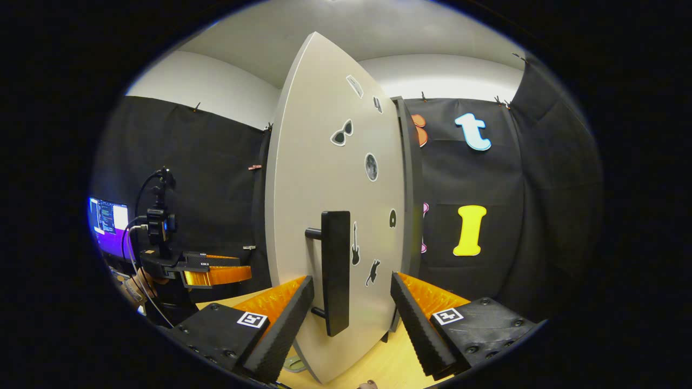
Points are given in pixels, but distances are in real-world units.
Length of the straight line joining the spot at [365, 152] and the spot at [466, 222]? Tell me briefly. ~819 millimetres
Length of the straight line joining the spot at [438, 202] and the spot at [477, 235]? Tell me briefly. ~318 millimetres
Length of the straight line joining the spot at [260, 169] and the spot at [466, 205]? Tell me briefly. ~1476 millimetres
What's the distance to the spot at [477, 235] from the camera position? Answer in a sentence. The depth is 719 millimetres.
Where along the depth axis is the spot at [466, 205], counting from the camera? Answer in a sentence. That's 755 millimetres.
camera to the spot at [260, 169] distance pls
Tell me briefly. About 1284 millimetres.
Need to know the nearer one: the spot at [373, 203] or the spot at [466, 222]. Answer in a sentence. Pretty sure it's the spot at [373, 203].
